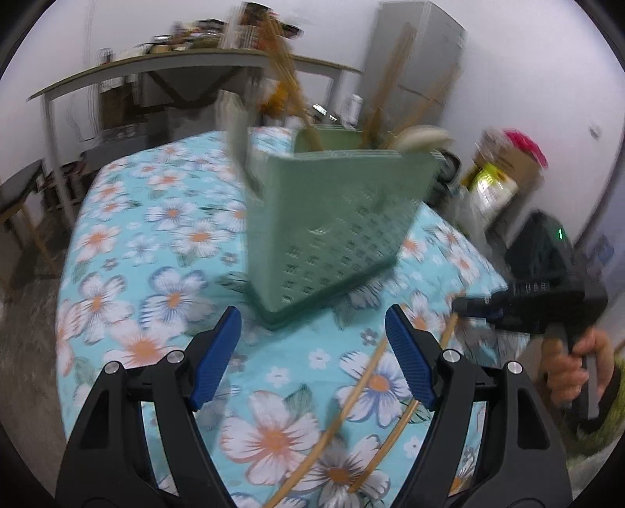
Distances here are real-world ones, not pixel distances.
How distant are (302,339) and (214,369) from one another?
115 mm

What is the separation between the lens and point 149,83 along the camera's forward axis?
110.3cm

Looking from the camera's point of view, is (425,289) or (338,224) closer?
(338,224)

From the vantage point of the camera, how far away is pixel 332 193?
0.14 meters

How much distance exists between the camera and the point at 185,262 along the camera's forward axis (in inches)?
8.48

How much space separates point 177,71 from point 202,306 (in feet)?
5.72

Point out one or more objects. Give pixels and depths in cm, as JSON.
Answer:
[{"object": "green holder", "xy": [335, 222], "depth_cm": 15.7}]

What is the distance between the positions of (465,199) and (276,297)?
4.439 ft

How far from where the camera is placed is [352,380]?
0.546ft

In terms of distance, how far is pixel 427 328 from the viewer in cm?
21.8

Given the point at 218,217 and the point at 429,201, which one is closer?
the point at 218,217

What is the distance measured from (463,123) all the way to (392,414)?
7.934 ft

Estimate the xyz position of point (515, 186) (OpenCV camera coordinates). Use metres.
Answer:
(1.346, -0.411, 1.143)

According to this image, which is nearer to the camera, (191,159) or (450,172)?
(191,159)

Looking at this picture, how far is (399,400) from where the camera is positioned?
15.7cm

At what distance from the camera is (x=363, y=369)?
0.574ft

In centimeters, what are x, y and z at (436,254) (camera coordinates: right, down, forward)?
(17.7, 0.8, 31.4)

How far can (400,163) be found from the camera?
0.524 ft
